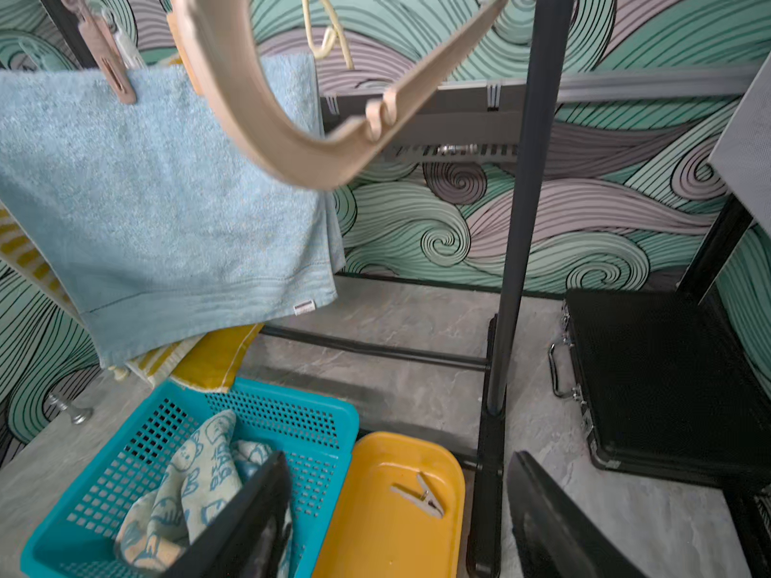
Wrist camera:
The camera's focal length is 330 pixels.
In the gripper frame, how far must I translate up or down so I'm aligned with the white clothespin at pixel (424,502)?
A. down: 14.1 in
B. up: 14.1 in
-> A. down: 14.1 in
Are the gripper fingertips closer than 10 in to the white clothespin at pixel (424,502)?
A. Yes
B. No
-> B. No
